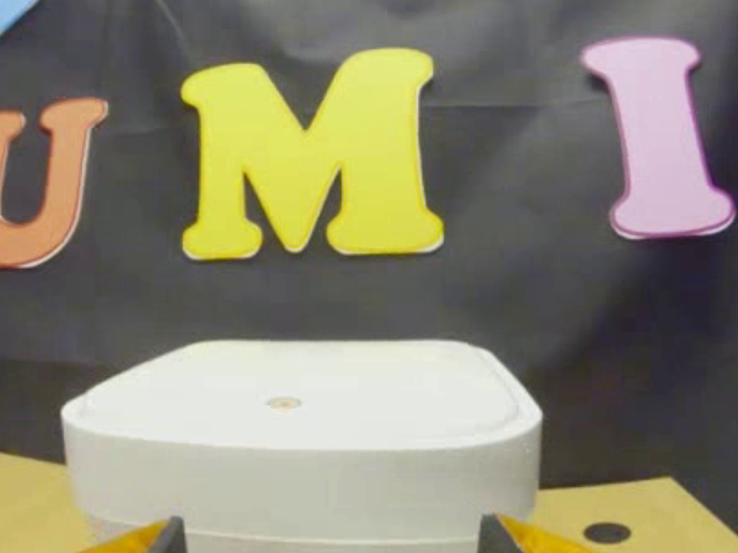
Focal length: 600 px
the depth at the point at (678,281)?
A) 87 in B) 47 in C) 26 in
C) 26 in
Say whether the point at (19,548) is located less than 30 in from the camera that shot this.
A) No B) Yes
B) Yes
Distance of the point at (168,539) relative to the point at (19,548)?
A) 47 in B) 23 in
B) 23 in
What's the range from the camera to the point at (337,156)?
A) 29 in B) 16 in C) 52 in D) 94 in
A) 29 in
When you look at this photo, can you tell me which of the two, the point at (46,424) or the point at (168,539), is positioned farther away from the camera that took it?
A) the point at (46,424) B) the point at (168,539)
A) the point at (46,424)
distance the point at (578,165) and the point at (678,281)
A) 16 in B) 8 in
B) 8 in
